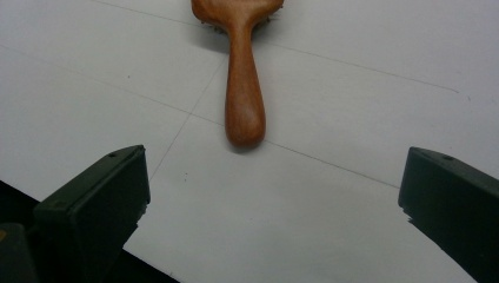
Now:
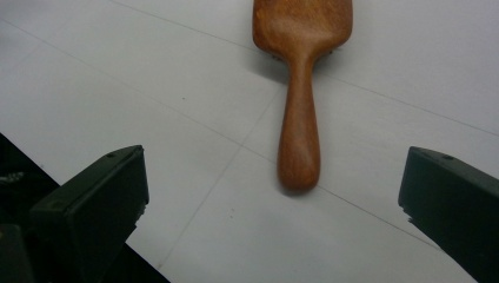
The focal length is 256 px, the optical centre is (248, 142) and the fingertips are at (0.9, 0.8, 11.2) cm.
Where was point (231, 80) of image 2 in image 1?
[175, 55]
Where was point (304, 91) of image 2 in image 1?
[244, 54]
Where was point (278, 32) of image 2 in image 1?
[215, 1]
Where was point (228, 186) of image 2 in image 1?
[180, 152]
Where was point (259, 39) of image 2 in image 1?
[198, 10]
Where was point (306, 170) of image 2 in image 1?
[251, 124]
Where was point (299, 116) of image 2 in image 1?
[241, 76]
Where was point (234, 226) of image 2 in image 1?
[189, 188]
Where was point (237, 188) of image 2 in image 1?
[188, 153]
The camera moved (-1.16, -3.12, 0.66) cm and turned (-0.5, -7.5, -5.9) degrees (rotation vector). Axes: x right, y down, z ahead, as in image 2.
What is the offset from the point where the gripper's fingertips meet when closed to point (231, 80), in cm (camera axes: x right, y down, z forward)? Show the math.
Match in image 1: (175, 55)
Lens distortion: small
With the camera's turn undone = (175, 55) rotated by (0.5, 7.5, 5.9) degrees = (219, 50)
Disparity in y = 50 − 80 = -30 px
Pixels from centre = 50 − 142 = -92 px
Depth = (focal length × move down − pixels from centre × move ahead) ÷ disparity = (256 × (-3.12) − (-92) × 0.66) ÷ (-30) = (-798.72 − (-60.72)) ÷ (-30) = -738 ÷ (-30) = 24.6 cm
Right of the camera = (x − centre x) × depth ÷ focal length = (231 − 248) × 24.6 ÷ 256 = -1.6 cm
Down from the camera = (y − centre y) × depth ÷ focal length = (80 − 142) × 24.6 ÷ 256 = -6.0 cm
Offset = (right, down, depth) − fingertips = (-1.6, -6.0, 24.6) − (0.9, 0.8, 11.2) = (-2.5, -6.8, 13.4) cm
If I closed now, would that point be between the fingertips? no
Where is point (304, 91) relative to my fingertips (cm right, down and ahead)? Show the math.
Match in image 1: (244, 54)
Lens distortion: small
With the camera's turn undone = (244, 54) rotated by (0.5, 7.5, 5.9) degrees = (287, 52)
Disparity in y = 52 − 91 = -39 px
Pixels from centre = 52 − 142 = -90 px
Depth = (focal length × move down − pixels from centre × move ahead) ÷ disparity = (256 × (-3.12) − (-90) × 0.66) ÷ (-39) = (-798.72 − (-59.4)) ÷ (-39) = -739.32 ÷ (-39) = 19.0 cm
Right of the camera = (x − centre x) × depth ÷ focal length = (304 − 248) × 19.0 ÷ 256 = 4.2 cm
Down from the camera = (y − centre y) × depth ÷ focal length = (91 − 142) × 19.0 ÷ 256 = -3.8 cm
Offset = (right, down, depth) − fingertips = (4.2, -3.8, 19.0) − (0.9, 0.8, 11.2) = (3.3, -4.6, 7.8) cm
If I closed now, would that point be between the fingertips? no
